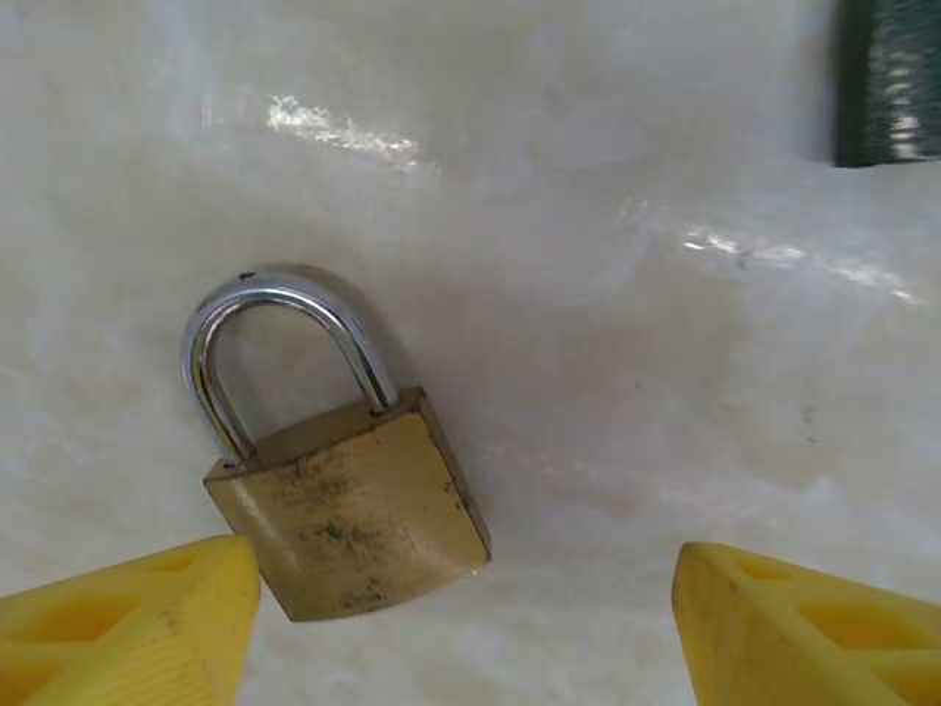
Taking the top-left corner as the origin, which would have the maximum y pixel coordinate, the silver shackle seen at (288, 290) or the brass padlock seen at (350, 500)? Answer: the brass padlock
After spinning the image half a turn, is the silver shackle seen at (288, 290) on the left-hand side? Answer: no
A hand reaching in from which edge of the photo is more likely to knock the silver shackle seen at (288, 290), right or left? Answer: left
